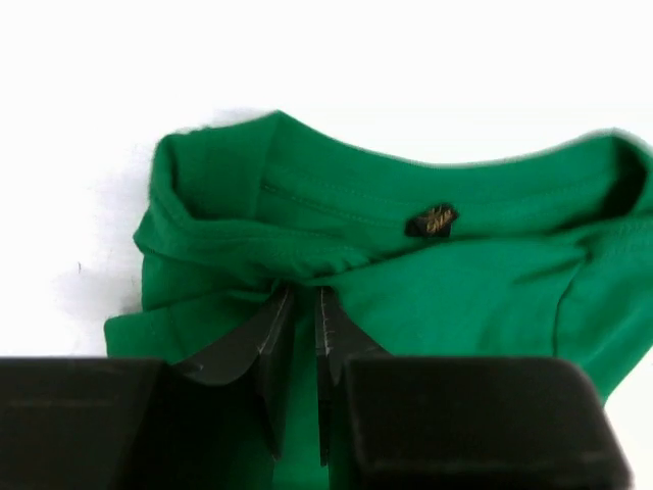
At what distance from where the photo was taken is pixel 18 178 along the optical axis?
0.123 metres

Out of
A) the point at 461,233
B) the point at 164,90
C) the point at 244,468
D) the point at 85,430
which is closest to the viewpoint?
the point at 85,430

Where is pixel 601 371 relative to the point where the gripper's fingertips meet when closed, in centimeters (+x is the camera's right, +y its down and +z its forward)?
(12.6, 3.5, 1.9)

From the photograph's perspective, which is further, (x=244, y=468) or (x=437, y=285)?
(x=437, y=285)

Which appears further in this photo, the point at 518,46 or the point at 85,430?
the point at 518,46

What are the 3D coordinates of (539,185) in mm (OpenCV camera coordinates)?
(82, -24, 147)

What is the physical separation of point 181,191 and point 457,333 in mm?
116

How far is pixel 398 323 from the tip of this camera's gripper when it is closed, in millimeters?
37

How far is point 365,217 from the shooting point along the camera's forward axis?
0.140 m

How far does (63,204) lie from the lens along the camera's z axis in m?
0.128

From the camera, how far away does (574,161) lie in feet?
0.485

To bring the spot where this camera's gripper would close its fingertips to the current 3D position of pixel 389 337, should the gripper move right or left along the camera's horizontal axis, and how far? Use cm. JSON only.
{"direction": "right", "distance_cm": 3.2}

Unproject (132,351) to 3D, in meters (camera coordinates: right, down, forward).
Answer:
(-0.066, 0.036, 0.140)

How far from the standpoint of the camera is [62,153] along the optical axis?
12.3 centimetres

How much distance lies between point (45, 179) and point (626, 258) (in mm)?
207

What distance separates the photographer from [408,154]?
0.142 meters

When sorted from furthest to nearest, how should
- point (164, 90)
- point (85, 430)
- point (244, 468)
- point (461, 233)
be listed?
point (461, 233) > point (164, 90) > point (244, 468) > point (85, 430)

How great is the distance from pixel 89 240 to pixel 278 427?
0.087 meters

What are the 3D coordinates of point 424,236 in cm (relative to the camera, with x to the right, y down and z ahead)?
(3.8, -0.5, 14.4)

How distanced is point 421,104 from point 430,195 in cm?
3.1

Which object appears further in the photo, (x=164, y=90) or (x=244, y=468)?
(x=164, y=90)

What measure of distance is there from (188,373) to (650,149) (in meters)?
0.190

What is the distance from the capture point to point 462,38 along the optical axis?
133 mm

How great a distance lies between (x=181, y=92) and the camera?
124 millimetres

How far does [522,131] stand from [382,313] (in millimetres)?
85

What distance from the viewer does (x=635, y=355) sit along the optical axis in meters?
0.166

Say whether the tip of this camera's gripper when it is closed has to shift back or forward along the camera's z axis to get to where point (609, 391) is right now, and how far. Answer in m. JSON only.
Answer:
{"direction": "forward", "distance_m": 0.025}
